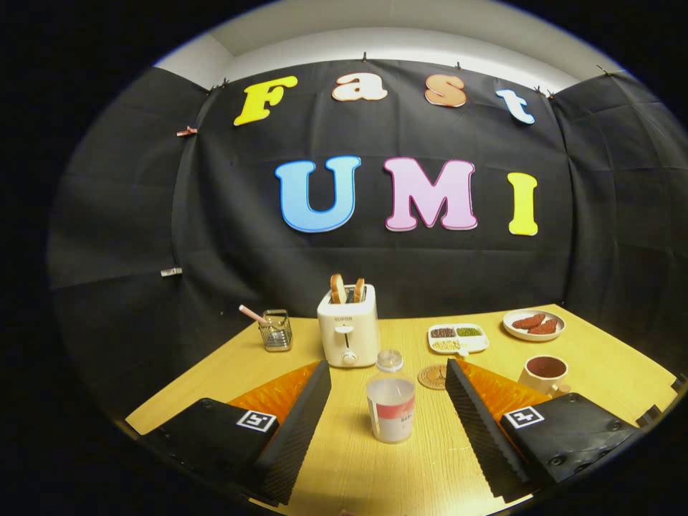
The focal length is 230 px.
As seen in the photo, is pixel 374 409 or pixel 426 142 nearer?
pixel 374 409

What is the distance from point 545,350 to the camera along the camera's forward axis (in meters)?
0.382

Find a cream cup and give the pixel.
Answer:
[545,374]

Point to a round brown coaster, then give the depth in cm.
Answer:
[433, 377], 38.5 cm

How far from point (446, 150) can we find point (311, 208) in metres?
0.590

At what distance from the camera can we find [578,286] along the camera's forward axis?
71.3 cm

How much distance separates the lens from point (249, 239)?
84.9cm

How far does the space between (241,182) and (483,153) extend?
3.295 feet

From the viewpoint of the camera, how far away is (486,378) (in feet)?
0.307

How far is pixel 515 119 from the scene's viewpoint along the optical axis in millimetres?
731

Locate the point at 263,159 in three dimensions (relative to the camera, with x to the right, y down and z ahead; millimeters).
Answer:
(-344, -451, 837)

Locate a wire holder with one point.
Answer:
(276,330)

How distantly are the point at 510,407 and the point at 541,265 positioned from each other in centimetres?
108.0

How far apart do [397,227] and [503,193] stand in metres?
0.492

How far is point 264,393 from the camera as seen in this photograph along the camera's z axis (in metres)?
0.097

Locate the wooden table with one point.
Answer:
(592,358)

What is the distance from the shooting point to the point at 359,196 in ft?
2.681

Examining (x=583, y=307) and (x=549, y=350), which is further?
(x=583, y=307)

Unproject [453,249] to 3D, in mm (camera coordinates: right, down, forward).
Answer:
(401, -38, 801)

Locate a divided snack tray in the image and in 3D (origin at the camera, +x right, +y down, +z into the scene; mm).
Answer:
(458, 338), at (292, 244, 527)

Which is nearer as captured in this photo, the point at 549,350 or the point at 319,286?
the point at 549,350

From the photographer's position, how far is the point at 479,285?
2.639 ft

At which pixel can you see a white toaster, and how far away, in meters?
(348,333), 0.449 meters
